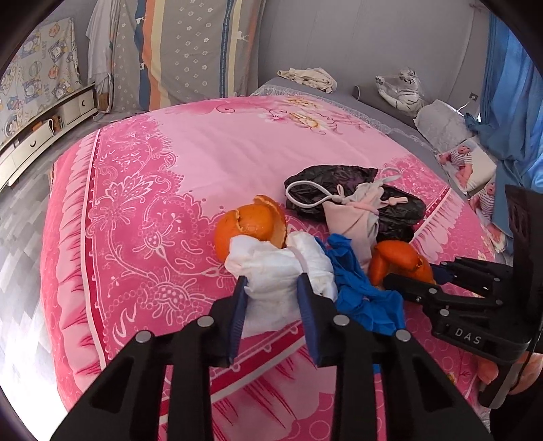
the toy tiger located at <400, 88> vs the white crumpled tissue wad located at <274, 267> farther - the toy tiger
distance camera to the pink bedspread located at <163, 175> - 21.0 cm
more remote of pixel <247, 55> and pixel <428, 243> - pixel <247, 55>
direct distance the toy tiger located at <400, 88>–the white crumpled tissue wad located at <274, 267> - 235.6 cm
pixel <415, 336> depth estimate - 13.5 cm
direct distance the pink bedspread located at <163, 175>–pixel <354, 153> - 30.8 cm
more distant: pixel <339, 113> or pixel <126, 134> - pixel <339, 113>
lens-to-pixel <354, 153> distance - 33.6 cm
